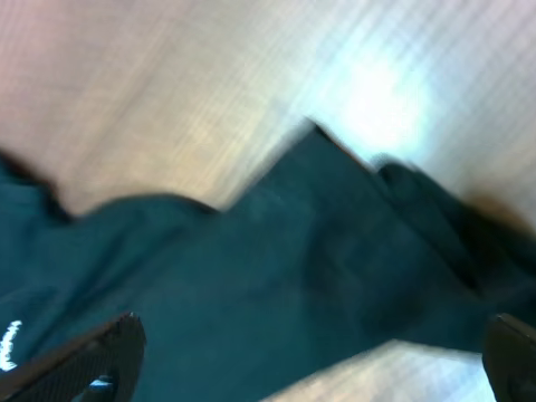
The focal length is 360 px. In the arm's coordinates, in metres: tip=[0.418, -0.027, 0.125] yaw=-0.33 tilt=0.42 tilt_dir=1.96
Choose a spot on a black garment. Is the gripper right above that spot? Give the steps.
Black garment: pixel (346, 261)
Where the gripper would land: (374, 232)
Gap right in the image ≈ -0.017 m
Gap up in the image ≈ -0.019 m
Image right, in the arm's axes = (cos(yaw), sin(yaw)) = (cos(-0.33), sin(-0.33)) = (0.946, -0.324)
Image up, in the arm's axes = (-sin(yaw), cos(yaw)) = (0.324, 0.946)
Move = gap right * image right + gap up * image up = -0.017 * (0.946, -0.324) + (-0.019) * (0.324, 0.946) = (-0.022, -0.012) m
Goal = tip + move = (0.418, -0.027) + (-0.022, -0.012) = (0.396, -0.039) m
Distance to move = sqrt((-0.022)^2 + (-0.012)^2) = 0.025 m
Lined up (within 0.02 m)? 0.025 >= 0.02, so no
